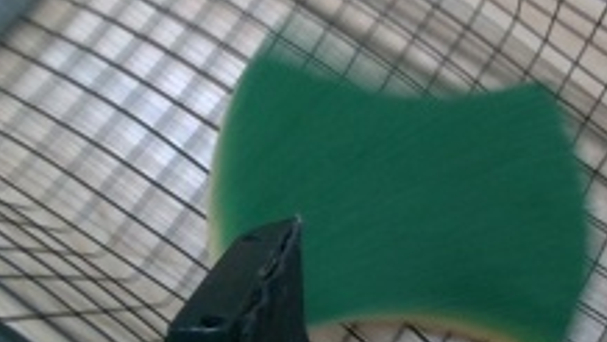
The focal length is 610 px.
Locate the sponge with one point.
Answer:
(413, 204)

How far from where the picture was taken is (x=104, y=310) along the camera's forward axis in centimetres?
19.4

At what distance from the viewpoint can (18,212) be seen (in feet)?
0.688

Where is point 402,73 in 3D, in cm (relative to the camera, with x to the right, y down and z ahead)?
(3.4, -3.3, 20.4)

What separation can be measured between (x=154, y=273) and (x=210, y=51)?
0.077 m

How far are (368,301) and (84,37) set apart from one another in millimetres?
135

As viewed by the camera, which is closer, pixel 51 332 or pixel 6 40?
pixel 51 332

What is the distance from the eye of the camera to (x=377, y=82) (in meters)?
0.205

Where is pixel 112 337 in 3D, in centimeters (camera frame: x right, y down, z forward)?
(-5.7, 5.1, 19.2)

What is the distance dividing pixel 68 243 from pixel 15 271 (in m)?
0.018

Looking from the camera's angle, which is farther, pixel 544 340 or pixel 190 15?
pixel 190 15

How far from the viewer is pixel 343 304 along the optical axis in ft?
0.569

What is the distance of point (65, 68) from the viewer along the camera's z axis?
223 millimetres

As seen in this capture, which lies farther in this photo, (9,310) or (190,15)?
(190,15)

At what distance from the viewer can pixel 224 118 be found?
0.203 m

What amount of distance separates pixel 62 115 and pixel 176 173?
0.145ft

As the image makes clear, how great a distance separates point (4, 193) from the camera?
21.3cm

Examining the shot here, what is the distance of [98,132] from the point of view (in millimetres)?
214
